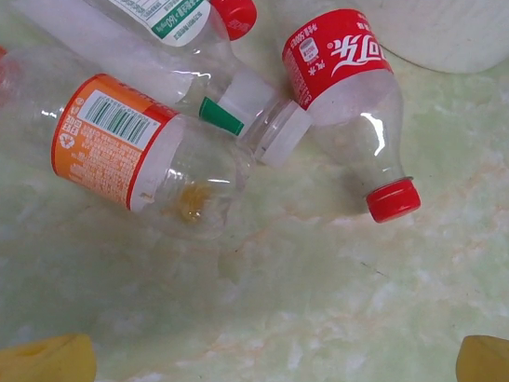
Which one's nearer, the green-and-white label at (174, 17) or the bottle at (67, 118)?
the bottle
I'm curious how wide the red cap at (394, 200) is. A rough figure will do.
20 millimeters
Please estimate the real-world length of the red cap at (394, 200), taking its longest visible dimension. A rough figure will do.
29 millimeters
